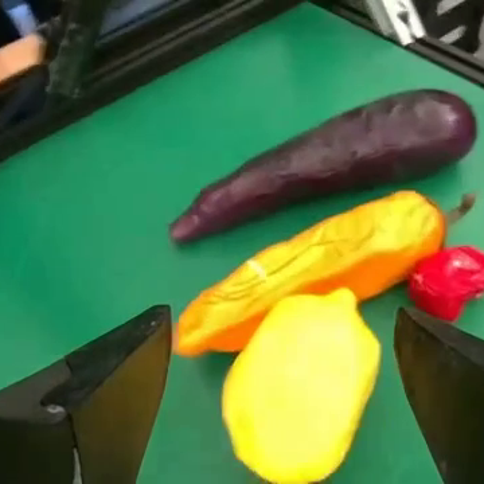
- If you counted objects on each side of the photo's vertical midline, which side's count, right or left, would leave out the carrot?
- Left
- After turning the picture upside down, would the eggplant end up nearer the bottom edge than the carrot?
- Yes
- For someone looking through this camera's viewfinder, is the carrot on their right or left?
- Right
